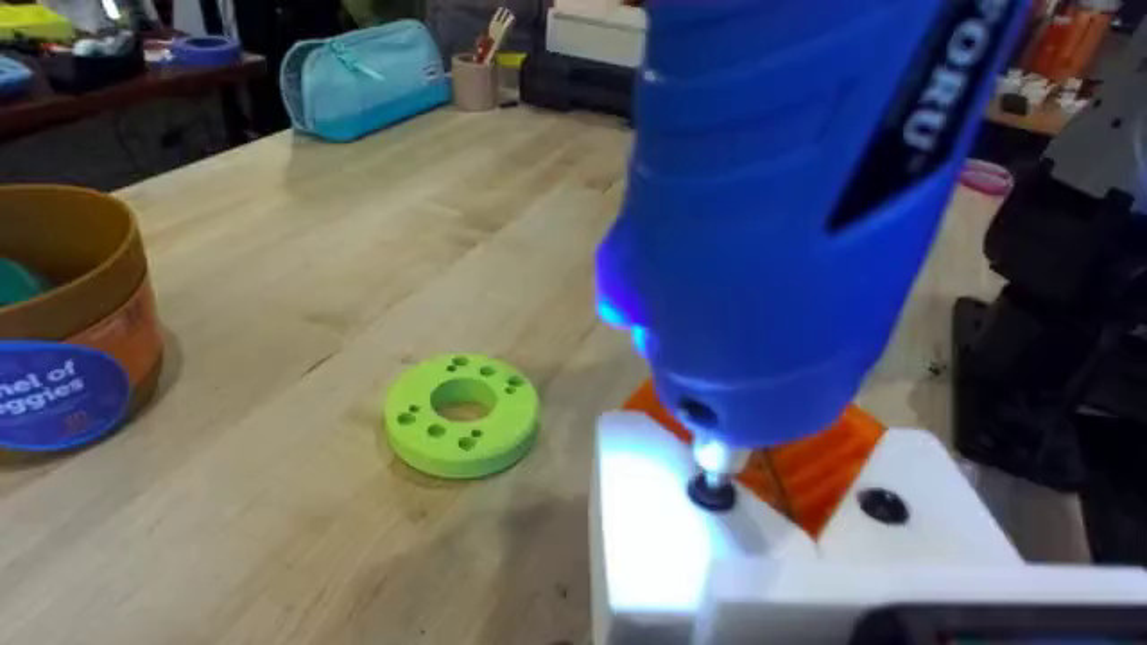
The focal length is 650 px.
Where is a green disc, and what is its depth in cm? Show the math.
Position in the image: (452, 448)
Endpoints: (384, 416), (536, 416)
Apparent span = 536 - 384 = 152 px
Physical span ≈ 8.5 cm
Distance from the camera = focal length * physical span / apparent span = 650 * 8.5 / 152 = 36.3 cm
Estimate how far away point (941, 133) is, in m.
0.10
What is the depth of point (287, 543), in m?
0.32
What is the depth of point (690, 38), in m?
0.10
